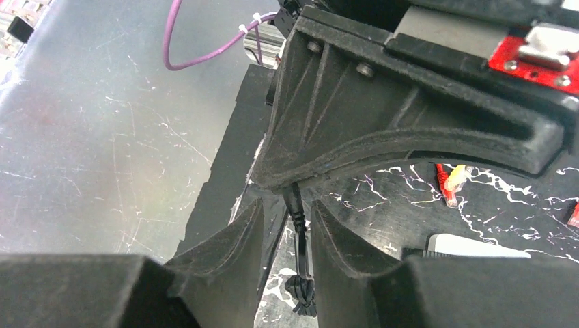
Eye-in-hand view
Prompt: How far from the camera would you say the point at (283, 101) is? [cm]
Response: 13.9 centimeters

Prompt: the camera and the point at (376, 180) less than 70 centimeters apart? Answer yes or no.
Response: Yes

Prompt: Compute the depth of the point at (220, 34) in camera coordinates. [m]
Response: 0.461 meters

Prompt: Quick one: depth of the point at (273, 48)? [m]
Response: 0.429 meters

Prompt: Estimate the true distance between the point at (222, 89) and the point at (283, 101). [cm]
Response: 32.3 centimeters

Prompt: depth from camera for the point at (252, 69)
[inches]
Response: 17.3 inches

